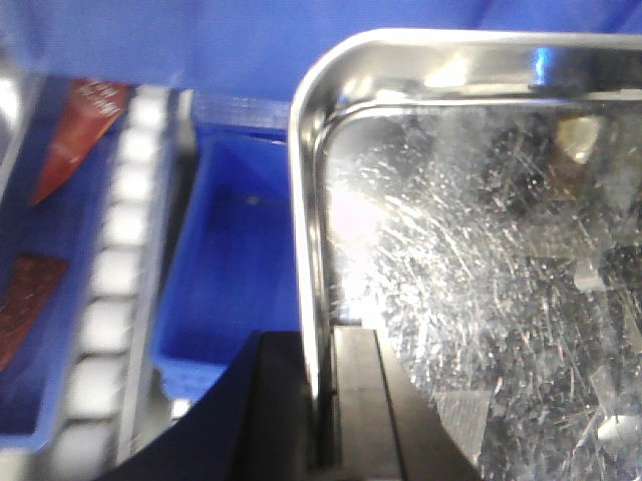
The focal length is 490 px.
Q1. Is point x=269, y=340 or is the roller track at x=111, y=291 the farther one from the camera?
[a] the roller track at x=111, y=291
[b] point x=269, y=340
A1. a

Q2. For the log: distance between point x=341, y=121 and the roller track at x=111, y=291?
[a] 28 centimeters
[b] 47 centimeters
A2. a

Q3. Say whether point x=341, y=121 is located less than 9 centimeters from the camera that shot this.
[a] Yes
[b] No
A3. b

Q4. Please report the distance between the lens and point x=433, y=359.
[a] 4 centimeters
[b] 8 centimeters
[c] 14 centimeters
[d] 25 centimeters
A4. c

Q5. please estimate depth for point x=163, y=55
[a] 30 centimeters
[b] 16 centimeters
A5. a

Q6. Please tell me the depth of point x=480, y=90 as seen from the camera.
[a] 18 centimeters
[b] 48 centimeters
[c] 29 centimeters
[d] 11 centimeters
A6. a

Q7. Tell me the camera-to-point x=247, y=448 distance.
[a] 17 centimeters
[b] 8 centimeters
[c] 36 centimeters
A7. b

